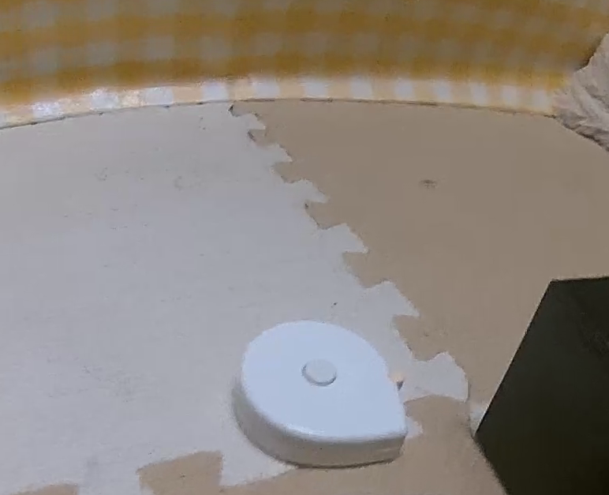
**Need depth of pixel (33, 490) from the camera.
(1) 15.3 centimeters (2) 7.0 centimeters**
1

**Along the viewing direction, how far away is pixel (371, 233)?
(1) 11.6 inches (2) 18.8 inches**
1

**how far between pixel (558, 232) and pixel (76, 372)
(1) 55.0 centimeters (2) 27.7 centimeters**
2

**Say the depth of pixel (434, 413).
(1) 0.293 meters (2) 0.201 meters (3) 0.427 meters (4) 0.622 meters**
2

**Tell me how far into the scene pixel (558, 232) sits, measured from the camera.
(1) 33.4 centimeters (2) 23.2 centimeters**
1

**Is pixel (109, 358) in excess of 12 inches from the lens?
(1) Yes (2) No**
2

